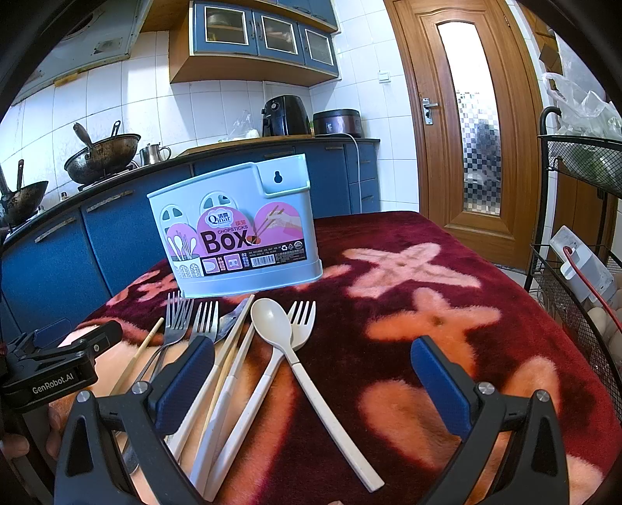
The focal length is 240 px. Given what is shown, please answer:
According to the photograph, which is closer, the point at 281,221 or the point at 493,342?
the point at 493,342

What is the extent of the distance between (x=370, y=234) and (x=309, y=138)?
2.548 ft

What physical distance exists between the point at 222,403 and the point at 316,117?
158.6cm

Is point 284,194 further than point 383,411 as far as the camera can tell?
Yes

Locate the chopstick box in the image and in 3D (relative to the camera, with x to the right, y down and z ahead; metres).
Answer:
[241, 229], at (-0.072, -0.041, 0.236)

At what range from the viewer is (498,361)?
0.363ft

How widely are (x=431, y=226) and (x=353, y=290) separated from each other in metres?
0.252

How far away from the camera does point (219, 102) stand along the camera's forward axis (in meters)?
1.045

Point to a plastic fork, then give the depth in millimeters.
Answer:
(301, 326), 181 millimeters

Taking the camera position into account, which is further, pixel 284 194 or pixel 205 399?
pixel 284 194

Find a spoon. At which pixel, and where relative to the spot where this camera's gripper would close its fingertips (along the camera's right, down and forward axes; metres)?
(271,322), offset (-0.032, 0.005, 0.051)

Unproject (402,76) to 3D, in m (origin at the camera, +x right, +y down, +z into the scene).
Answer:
(0.573, -1.212, 1.048)

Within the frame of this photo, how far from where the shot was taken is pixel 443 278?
22.0cm

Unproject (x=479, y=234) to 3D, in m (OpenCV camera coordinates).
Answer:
(1.041, -0.215, 1.198)

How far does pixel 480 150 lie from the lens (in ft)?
3.268

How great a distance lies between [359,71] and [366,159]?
687mm

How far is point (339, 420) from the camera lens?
10.7 cm

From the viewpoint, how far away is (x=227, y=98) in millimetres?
1069

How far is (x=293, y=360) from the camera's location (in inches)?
5.49

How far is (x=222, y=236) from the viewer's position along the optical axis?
23.8 cm
